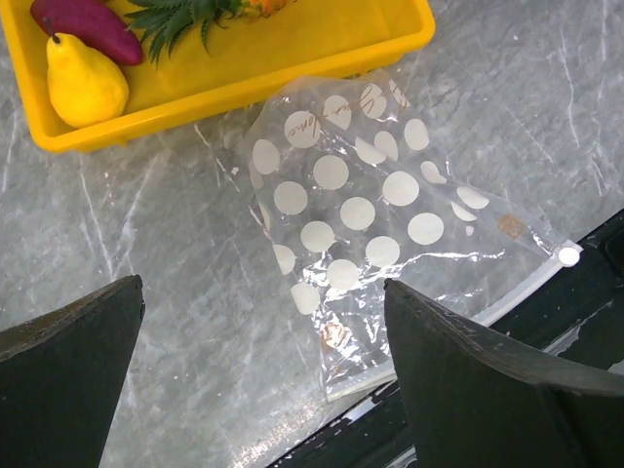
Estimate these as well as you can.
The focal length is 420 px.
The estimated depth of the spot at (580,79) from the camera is 47.2 centimeters.
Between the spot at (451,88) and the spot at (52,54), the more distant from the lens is the spot at (451,88).
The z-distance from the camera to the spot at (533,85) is 46.5 centimeters.
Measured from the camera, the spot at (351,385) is 39.8 centimeters away.
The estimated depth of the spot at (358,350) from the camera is 40.0 centimeters.
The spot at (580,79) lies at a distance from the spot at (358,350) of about 37.5 centimeters.
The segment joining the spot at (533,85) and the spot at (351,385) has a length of 36.6 centimeters.
